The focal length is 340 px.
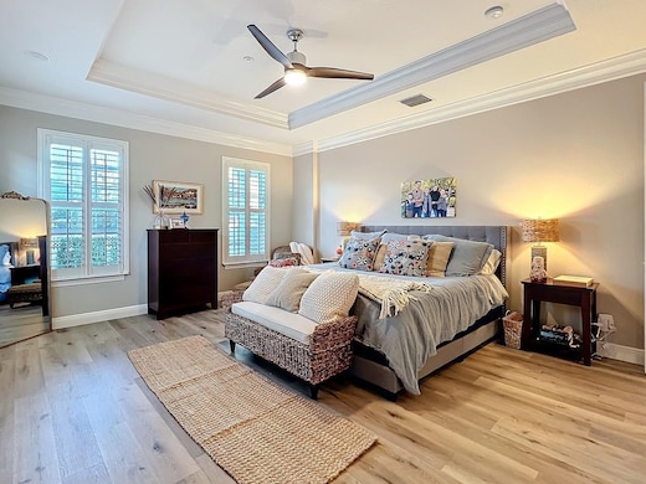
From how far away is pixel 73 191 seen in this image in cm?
400

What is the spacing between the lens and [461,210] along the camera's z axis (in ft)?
14.1

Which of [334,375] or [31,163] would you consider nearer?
[334,375]

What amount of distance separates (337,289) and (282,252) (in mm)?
3291

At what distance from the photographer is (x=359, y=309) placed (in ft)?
8.82

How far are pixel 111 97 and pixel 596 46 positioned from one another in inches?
188

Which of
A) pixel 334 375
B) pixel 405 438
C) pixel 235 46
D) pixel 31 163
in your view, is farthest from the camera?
pixel 31 163

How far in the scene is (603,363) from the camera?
10.7 ft

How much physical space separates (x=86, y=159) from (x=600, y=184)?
563 centimetres

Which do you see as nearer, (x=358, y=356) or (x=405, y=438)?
(x=405, y=438)

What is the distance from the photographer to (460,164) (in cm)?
426

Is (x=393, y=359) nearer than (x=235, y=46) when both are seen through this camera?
Yes

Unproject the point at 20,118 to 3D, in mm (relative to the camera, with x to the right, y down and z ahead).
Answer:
(-3417, -1396, 3623)

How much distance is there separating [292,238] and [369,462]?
4.80m

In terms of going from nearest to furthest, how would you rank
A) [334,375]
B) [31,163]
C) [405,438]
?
[405,438] < [334,375] < [31,163]

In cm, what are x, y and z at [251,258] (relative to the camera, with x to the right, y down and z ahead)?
(-125, 28, 586)

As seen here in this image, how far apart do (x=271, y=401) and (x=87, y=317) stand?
10.2 feet

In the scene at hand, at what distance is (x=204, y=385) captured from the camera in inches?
105

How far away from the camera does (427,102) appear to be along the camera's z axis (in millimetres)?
4061

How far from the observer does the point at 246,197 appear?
5.72m

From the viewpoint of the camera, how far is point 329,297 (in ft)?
8.61

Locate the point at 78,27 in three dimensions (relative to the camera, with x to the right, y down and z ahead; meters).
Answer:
(-1.86, -1.63, 2.43)

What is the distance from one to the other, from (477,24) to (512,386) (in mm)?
2910
